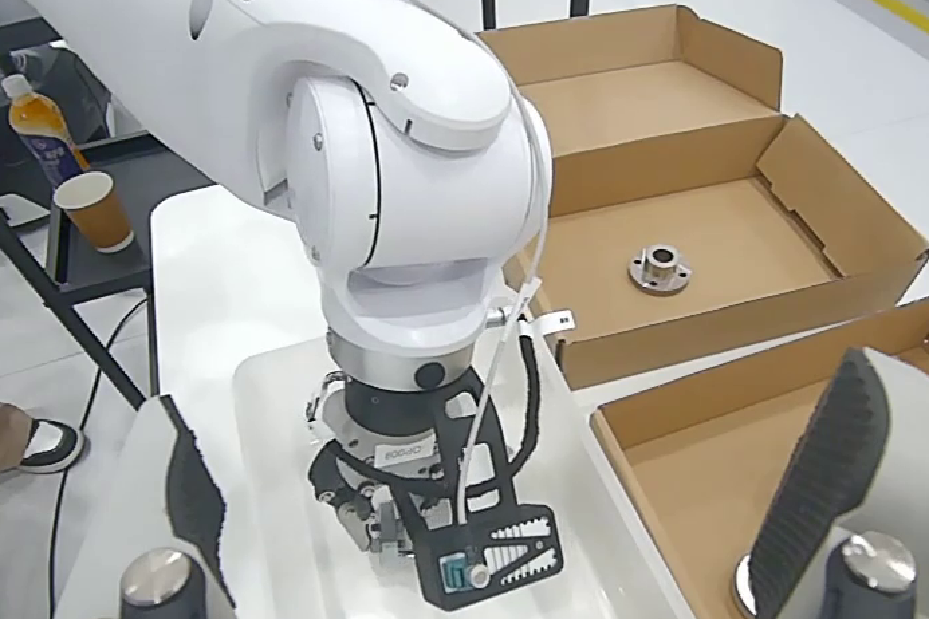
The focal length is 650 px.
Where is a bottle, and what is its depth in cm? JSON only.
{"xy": [35, 117], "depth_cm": 87.5}
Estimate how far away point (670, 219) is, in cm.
63.7
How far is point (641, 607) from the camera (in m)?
0.376
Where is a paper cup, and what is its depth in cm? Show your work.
Location: (89, 200)
Edge pixels: (76, 175), (114, 251)
Span in the image = sqrt((114 - 76)**2 + (251 - 175)**2) = 85 px
Actual span ~ 11.1 cm
Distance from the camera = focal length * actual span / span in the image = 650 * 11.1 / 85 = 84.9 cm
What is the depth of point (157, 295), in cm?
55.3
